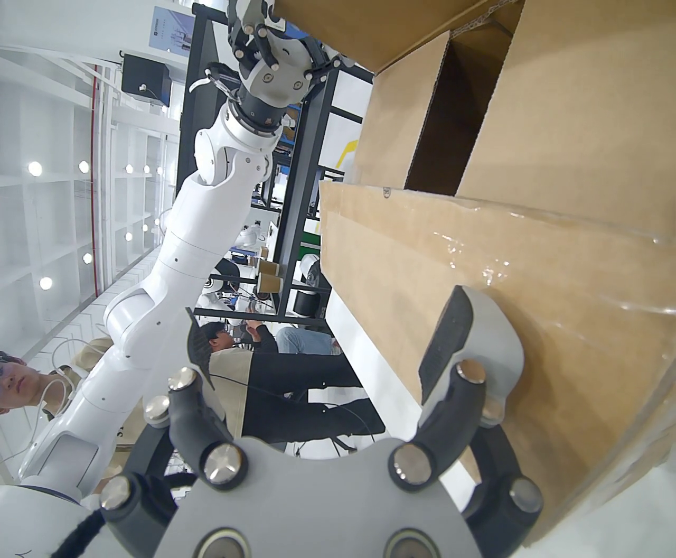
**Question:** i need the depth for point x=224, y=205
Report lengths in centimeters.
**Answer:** Looks like 36.0 centimeters.

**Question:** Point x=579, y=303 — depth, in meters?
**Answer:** About 0.068 meters from the camera.

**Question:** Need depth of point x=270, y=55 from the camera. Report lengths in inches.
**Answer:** It's 8.8 inches away.

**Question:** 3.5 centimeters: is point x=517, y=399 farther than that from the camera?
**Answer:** Yes

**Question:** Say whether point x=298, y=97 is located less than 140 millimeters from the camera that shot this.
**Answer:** No

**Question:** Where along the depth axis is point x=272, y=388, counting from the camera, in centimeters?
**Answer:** Looks like 90.7 centimeters.

